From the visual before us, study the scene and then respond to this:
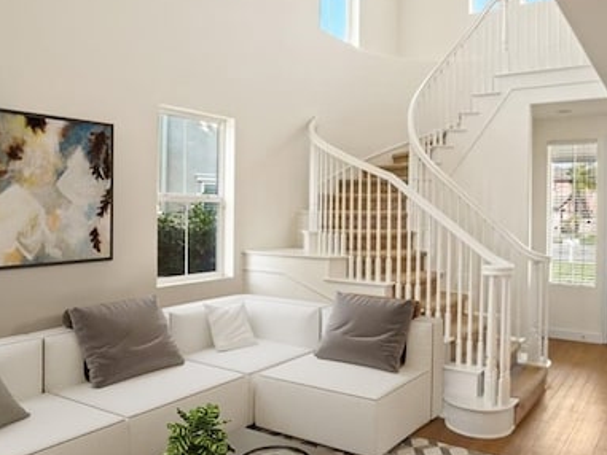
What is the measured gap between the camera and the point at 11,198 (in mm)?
3400

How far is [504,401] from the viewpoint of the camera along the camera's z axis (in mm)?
3641

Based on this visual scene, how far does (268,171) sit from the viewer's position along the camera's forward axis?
5.17 m

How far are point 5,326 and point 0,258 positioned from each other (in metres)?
0.39

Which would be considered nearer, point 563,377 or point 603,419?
point 603,419

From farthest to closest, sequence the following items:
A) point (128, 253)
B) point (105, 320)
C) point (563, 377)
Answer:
point (563, 377)
point (128, 253)
point (105, 320)

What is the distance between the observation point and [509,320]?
12.1 ft

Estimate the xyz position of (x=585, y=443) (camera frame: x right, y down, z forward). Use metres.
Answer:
(1.75, 1.34, 3.50)

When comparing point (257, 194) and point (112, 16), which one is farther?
point (257, 194)

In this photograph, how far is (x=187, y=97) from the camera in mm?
4415

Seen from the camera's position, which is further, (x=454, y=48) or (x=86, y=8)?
(x=454, y=48)

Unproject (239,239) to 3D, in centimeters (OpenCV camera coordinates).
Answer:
(-53, 10, 490)

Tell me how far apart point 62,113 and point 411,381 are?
2.69 m

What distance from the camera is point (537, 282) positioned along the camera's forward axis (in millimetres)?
4911

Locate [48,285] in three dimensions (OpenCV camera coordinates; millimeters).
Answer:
(-1529, 348, 3605)

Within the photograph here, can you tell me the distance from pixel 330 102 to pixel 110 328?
3.42m

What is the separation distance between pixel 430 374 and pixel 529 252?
164 centimetres

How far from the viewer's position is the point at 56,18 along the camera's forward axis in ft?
11.7

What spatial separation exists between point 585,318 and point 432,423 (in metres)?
3.37

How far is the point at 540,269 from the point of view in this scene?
16.5 feet

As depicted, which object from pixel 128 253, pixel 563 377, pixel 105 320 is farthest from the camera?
pixel 563 377

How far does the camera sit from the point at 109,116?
3.88m

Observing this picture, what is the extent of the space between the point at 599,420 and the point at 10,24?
447 centimetres
